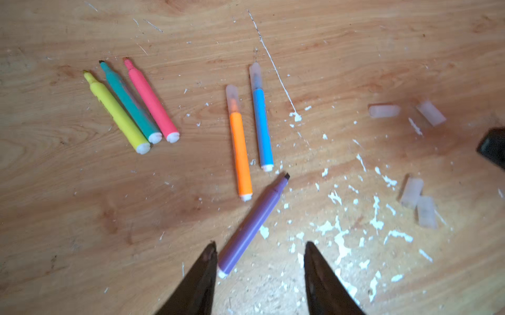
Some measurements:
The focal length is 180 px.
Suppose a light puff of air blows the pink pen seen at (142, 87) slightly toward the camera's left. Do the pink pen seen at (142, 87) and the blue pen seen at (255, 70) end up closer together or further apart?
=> further apart
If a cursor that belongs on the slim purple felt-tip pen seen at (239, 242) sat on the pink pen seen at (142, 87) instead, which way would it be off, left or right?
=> left
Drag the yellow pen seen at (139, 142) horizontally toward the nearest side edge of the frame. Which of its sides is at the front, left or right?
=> left
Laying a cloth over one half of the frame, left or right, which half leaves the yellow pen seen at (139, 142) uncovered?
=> right
